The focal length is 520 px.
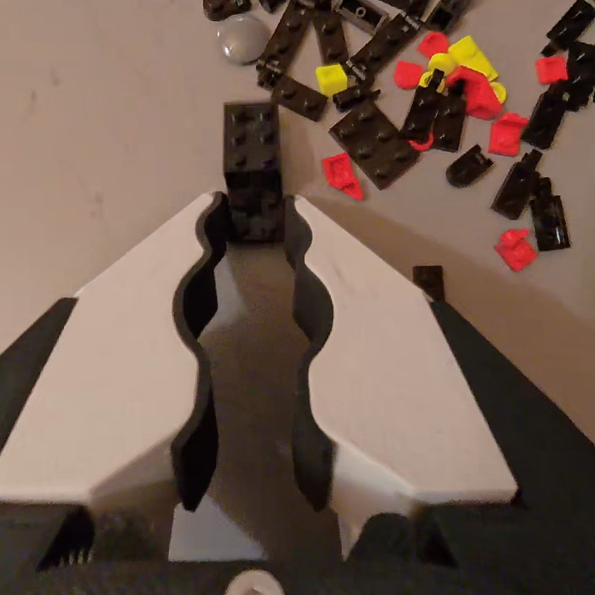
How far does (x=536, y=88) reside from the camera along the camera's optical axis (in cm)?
16.4

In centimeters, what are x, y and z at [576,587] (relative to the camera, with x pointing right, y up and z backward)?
(2.9, -3.0, -6.1)

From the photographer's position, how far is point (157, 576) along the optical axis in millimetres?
54

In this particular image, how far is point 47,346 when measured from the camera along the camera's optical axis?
83 mm

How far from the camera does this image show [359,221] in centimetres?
15.7

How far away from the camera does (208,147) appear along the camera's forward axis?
152 mm

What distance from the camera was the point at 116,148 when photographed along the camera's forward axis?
149 millimetres

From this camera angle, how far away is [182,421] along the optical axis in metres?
0.07

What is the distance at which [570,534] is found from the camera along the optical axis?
0.07 metres

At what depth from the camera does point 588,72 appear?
164 millimetres

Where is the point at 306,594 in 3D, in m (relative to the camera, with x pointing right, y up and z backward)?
(0.000, -0.029, -0.054)
